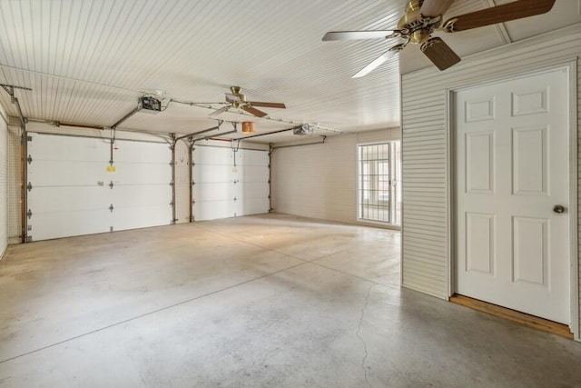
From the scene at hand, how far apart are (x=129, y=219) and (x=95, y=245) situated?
1.81 metres

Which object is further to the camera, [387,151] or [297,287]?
[387,151]

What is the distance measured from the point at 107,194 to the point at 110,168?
67 cm

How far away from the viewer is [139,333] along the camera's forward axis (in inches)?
93.5

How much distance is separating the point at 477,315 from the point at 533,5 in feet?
8.32

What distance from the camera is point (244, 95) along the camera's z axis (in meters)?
4.00

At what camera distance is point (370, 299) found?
302 centimetres

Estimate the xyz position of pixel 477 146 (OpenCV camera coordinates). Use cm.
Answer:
(194, -49, 285)

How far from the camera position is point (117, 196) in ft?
23.1

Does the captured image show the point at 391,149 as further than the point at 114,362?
Yes

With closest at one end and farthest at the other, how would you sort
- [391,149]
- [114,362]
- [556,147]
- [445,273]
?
[114,362] → [556,147] → [445,273] → [391,149]

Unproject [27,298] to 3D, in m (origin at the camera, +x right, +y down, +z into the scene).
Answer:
(-2.95, 1.17, 3.07)

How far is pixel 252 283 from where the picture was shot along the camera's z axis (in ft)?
11.5

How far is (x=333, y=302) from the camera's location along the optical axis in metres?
2.96

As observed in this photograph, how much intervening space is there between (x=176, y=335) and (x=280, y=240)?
3.64 metres

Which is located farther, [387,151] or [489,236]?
[387,151]

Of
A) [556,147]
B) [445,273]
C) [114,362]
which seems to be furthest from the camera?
[445,273]

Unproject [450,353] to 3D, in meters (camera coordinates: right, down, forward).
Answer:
(1.21, 1.21, 2.08)

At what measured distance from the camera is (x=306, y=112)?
554cm

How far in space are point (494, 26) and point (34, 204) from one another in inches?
326

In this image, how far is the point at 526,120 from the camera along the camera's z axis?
254 cm

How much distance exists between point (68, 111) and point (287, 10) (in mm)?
5270

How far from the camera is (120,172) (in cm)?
710
